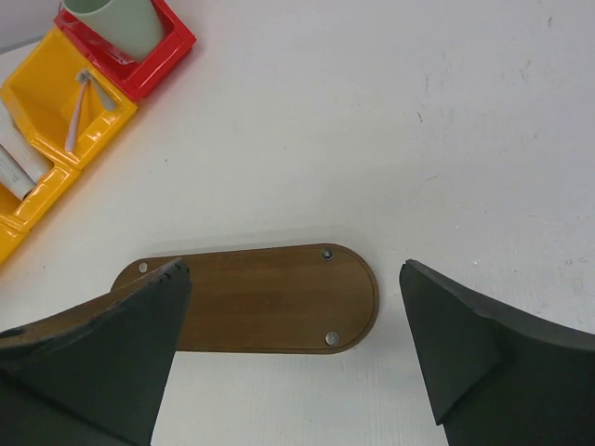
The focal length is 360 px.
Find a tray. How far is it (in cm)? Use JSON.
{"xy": [261, 297], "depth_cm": 35.0}
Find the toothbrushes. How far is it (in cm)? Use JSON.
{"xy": [79, 106], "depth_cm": 53.0}
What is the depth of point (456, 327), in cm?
9.9
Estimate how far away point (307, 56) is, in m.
0.444
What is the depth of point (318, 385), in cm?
33.5
